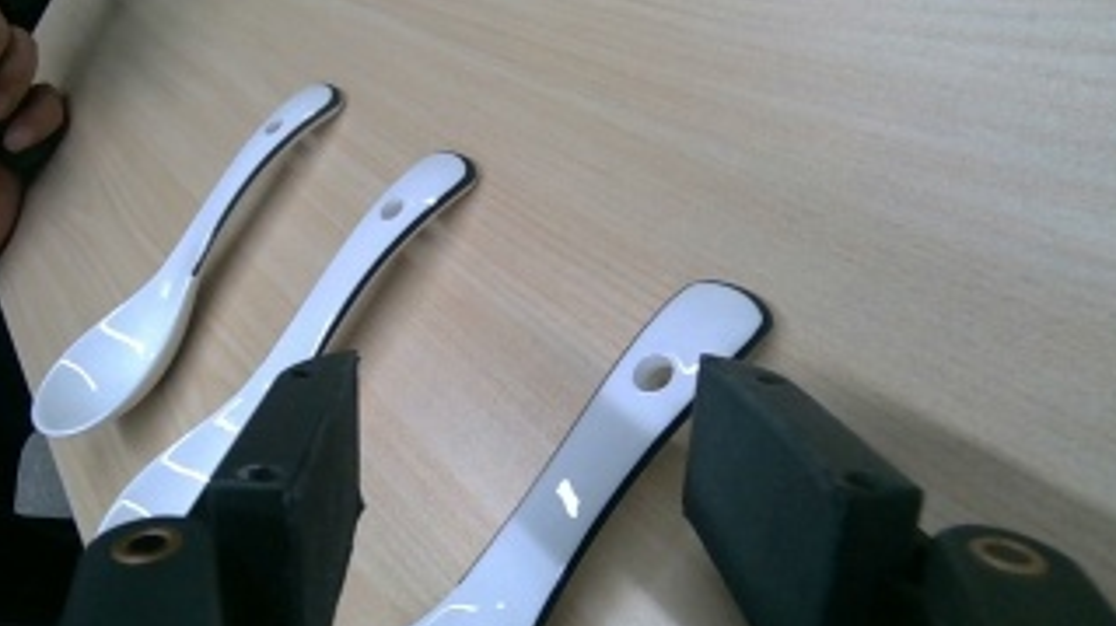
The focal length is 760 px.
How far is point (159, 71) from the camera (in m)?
0.318
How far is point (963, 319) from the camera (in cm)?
10.6
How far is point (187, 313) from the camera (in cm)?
22.7
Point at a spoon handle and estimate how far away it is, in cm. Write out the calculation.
Location: (313, 103)
Opposite edges: (165, 274), (326, 85)
Size in pixels = √((326 − 165)² + (274 − 85)²) = 248 px
True size ≈ 7.5 cm
Distance from the camera = focal length × true size ÷ size in pixels = 760 × 7.5 ÷ 248 = 23.0 cm
